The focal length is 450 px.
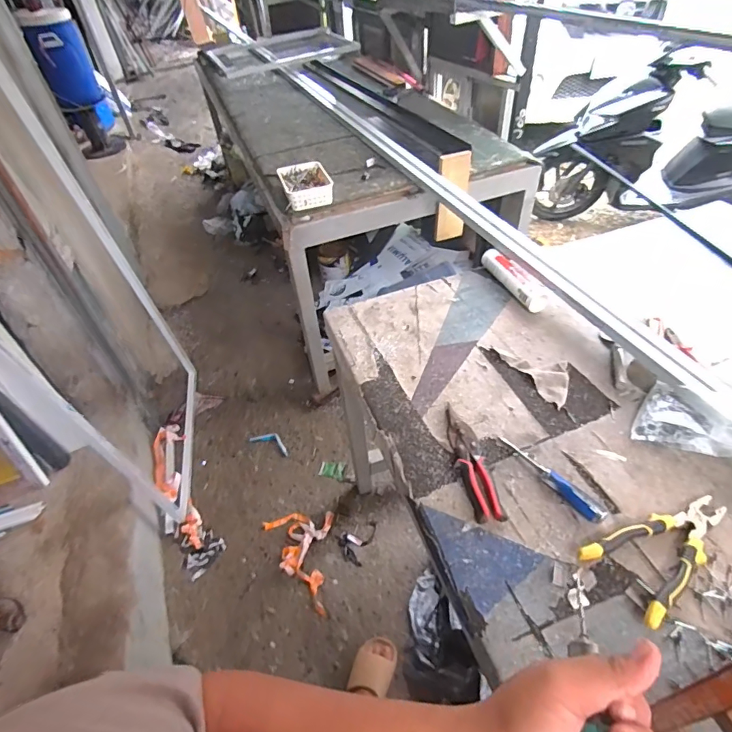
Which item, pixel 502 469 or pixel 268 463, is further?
pixel 268 463

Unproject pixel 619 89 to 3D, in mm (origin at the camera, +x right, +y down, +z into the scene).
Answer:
(1233, -1346, 2204)

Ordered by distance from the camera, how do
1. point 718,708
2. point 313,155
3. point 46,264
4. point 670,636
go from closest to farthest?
point 718,708 < point 670,636 < point 46,264 < point 313,155

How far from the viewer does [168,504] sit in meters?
1.592

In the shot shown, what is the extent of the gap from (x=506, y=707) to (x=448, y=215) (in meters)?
1.426

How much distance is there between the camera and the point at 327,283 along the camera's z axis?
2372 mm

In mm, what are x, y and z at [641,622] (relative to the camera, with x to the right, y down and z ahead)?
(356, 332, 585)

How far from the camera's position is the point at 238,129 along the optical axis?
6.365ft

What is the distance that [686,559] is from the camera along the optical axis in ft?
2.046

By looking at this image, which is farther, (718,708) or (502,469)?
(502,469)

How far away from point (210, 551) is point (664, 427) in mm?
1350

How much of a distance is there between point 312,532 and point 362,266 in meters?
1.431

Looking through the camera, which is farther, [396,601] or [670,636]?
[396,601]

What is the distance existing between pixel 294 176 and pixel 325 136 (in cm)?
47.6

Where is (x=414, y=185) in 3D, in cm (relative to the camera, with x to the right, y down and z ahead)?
(15.2, -57.4, 143.5)

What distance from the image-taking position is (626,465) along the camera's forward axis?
749 millimetres

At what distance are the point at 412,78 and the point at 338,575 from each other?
207.4 cm

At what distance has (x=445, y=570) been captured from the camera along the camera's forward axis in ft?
2.130

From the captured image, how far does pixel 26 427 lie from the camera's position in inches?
53.95

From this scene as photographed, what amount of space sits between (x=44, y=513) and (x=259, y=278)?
5.162ft

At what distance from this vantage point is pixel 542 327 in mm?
1003

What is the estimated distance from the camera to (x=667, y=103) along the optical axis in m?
2.113

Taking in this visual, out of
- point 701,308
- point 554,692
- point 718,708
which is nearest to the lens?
point 554,692
